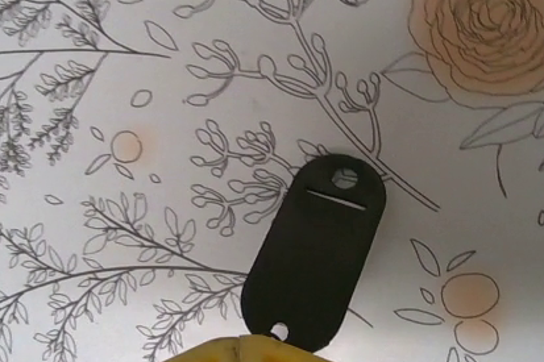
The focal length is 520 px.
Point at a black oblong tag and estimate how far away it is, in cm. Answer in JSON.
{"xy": [303, 277], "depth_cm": 11.4}
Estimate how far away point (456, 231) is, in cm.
12.0
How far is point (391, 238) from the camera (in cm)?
12.4
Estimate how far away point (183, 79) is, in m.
0.135
